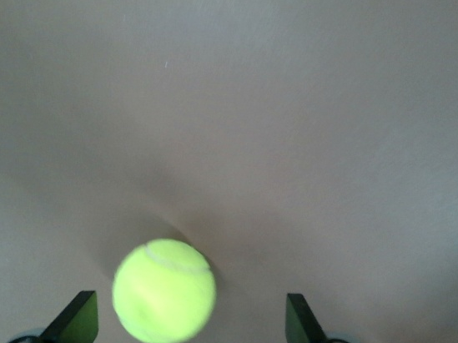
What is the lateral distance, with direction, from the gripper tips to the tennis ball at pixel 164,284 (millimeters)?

Left: 19 millimetres.

